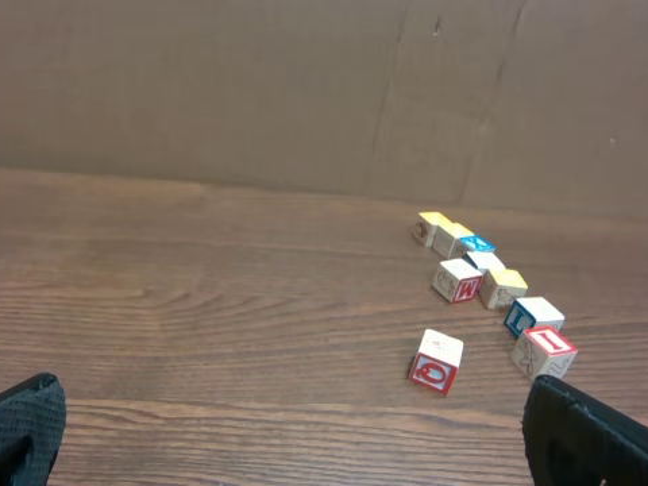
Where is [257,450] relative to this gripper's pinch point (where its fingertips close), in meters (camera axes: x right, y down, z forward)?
(-0.032, 0.092, 0.169)

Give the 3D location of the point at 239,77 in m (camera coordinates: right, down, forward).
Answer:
(-0.108, -0.211, 0.551)

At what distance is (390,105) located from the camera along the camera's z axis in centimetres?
59.0

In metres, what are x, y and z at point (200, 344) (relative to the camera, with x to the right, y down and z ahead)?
(-0.096, 0.079, 0.332)

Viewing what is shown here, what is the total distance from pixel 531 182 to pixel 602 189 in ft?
0.38

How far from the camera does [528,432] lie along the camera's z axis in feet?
0.30

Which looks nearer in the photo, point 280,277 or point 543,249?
point 280,277

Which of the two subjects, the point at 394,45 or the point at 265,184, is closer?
the point at 394,45

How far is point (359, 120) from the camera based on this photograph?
59.6cm

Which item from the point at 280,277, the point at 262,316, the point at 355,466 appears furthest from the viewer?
the point at 280,277

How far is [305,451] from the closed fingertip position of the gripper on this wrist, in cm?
19.8

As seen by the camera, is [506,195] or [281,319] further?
[506,195]

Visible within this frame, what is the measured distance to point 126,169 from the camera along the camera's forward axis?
59.4 centimetres

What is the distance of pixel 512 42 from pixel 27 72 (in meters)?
0.61

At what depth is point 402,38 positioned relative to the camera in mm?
550

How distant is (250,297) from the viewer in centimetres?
39.3

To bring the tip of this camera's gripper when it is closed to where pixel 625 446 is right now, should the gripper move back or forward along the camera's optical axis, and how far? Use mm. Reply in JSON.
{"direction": "back", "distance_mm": 26}

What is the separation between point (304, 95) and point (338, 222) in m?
0.17

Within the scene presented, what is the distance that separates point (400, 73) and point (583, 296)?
338 mm

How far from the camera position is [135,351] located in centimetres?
31.5

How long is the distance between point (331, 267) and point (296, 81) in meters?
0.26

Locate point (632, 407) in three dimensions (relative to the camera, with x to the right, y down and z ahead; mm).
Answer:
(234, 125, 351)

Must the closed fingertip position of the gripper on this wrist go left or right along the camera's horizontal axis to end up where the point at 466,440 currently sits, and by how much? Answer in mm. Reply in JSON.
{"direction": "right", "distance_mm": 103}

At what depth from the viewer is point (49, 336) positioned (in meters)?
0.31

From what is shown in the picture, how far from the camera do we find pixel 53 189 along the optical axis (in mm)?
516

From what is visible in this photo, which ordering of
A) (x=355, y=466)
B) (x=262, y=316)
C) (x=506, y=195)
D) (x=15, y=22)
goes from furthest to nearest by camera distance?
(x=506, y=195) → (x=15, y=22) → (x=262, y=316) → (x=355, y=466)

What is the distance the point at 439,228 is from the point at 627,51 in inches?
13.89
